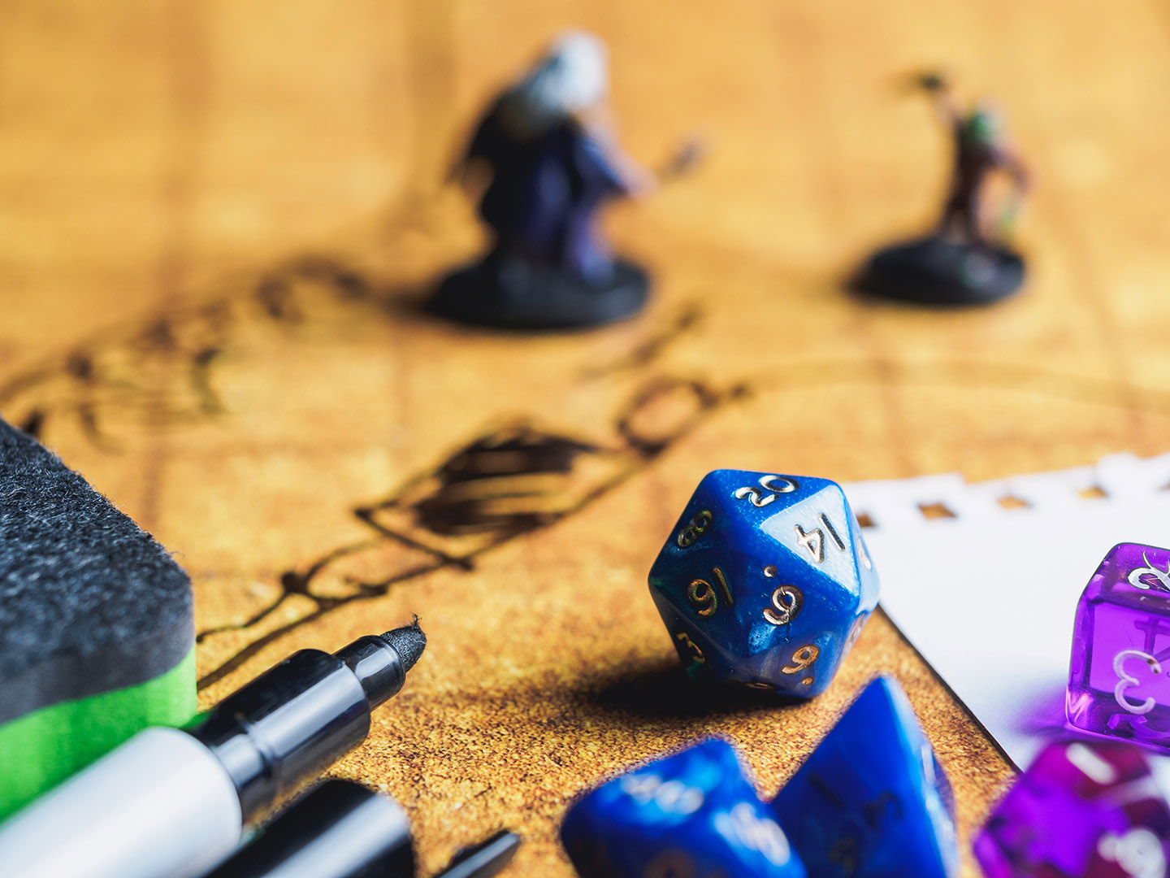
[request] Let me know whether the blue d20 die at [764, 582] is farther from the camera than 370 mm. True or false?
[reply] false
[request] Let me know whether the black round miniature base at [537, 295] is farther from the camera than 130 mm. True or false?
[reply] true
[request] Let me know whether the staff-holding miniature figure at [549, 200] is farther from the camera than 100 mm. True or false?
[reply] true
